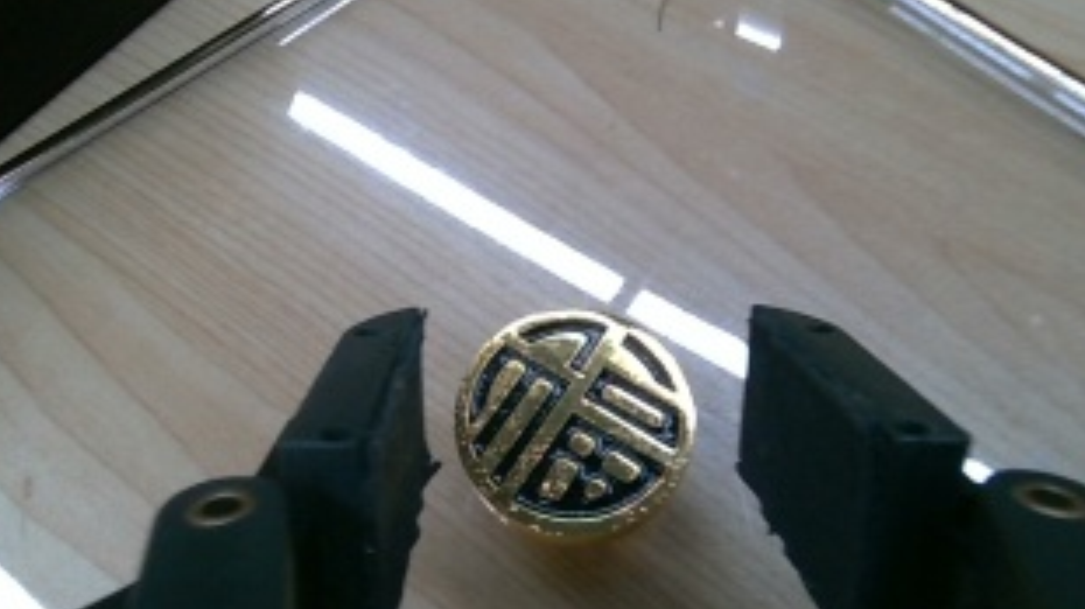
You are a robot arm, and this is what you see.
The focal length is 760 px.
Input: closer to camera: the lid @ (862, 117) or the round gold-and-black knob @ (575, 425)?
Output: The round gold-and-black knob is nearer the lens.
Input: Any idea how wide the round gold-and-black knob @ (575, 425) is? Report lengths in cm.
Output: 3 centimeters
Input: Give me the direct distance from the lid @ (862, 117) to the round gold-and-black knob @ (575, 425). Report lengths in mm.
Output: Straight line: 100 millimeters.
